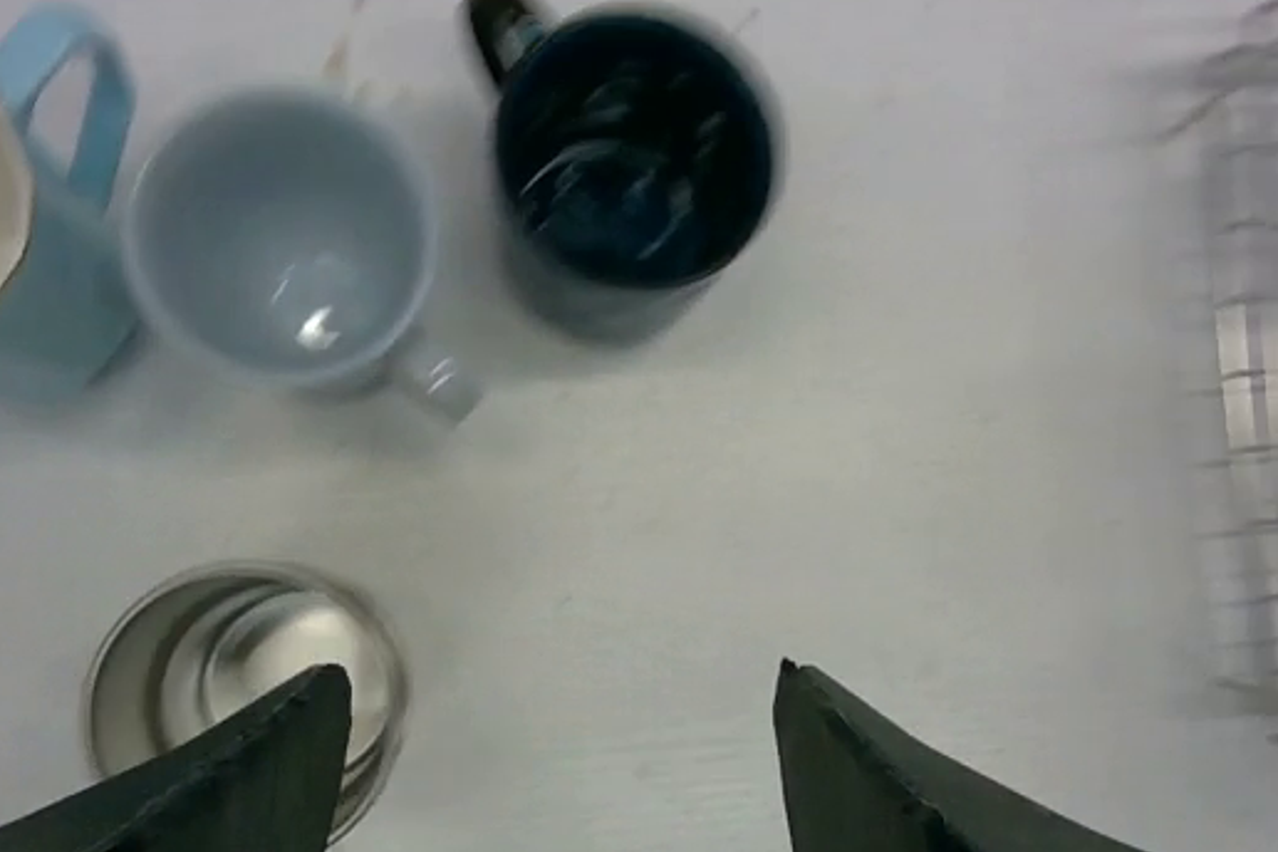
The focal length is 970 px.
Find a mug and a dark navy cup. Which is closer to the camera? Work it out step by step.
Mug: at (281, 221), depth ≈ 30.8 cm
Dark navy cup: at (632, 134), depth ≈ 35.2 cm
Compare the depths: 30.8 < 35.2
Answer: mug
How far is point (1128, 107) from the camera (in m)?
0.403
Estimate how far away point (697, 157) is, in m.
0.343
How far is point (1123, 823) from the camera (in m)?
0.400
